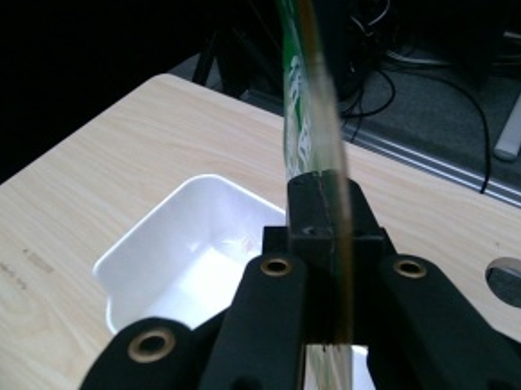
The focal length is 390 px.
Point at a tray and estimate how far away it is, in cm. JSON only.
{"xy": [169, 256], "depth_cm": 35.3}
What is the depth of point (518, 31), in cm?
167.6
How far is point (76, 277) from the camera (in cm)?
38.9
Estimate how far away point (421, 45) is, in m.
1.658
